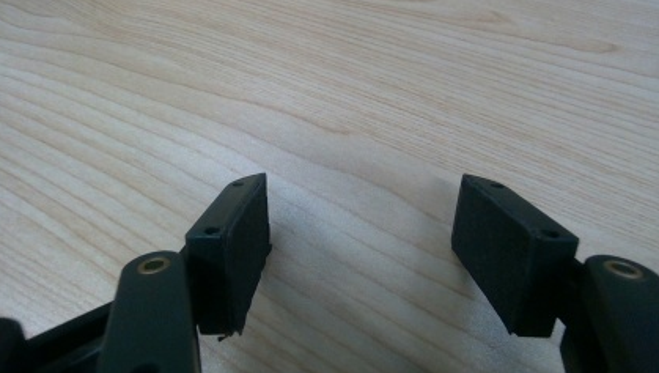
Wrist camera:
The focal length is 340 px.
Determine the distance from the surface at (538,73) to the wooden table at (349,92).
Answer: Approximately 8.2 cm.
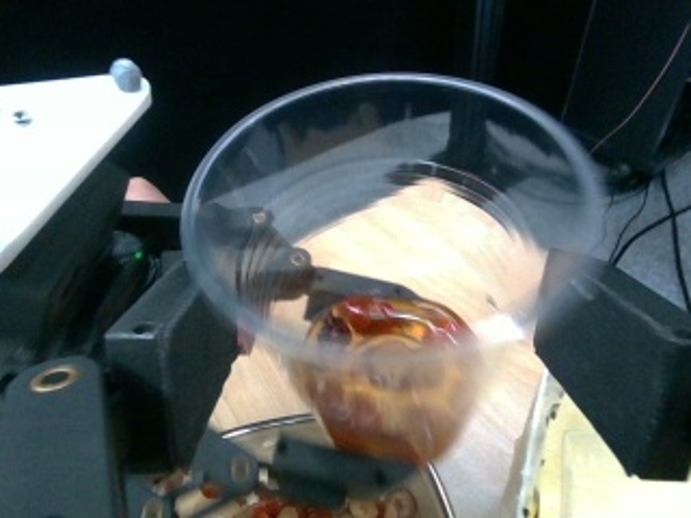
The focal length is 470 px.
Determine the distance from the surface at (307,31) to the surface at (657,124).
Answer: Approximately 98.4 cm.
